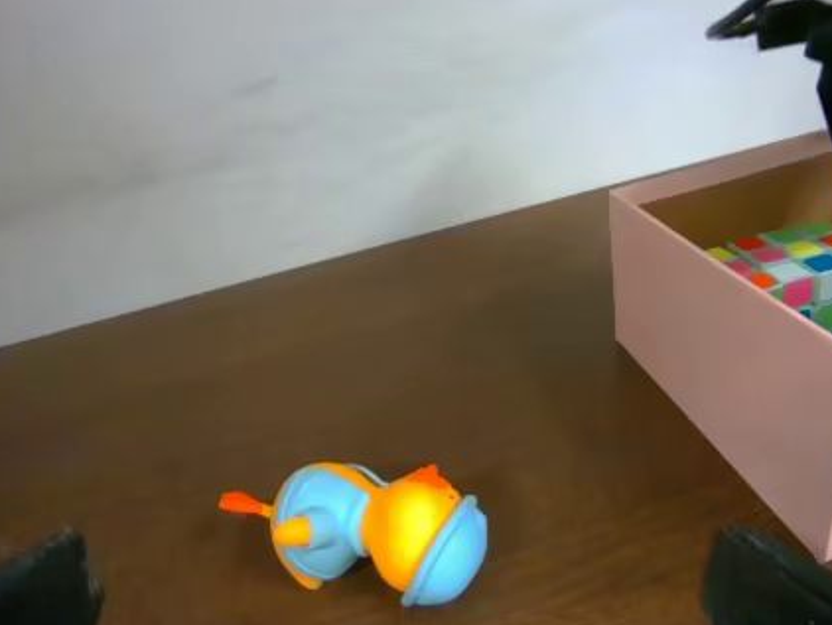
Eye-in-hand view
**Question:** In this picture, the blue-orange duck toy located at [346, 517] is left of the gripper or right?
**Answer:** Left

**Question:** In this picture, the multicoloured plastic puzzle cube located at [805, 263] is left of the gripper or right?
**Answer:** Right

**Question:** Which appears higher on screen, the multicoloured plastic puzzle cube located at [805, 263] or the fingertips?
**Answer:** The multicoloured plastic puzzle cube located at [805, 263]

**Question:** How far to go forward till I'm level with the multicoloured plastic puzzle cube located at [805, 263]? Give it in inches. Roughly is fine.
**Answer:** ~10 in

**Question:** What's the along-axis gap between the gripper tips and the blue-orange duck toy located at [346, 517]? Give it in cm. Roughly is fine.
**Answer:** ~14 cm

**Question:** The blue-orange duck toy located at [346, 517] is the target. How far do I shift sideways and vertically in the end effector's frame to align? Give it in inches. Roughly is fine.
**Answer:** Left: 1 in, down: 5 in

